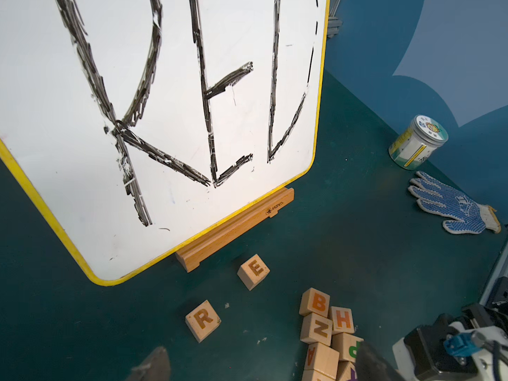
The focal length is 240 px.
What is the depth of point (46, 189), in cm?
17.1
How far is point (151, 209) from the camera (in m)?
0.23
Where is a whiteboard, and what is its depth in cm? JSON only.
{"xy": [142, 99], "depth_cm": 18.9}
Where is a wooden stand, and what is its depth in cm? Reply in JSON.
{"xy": [207, 245], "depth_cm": 27.6}
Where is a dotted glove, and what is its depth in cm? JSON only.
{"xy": [440, 200], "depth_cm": 51.9}
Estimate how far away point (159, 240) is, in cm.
25.2
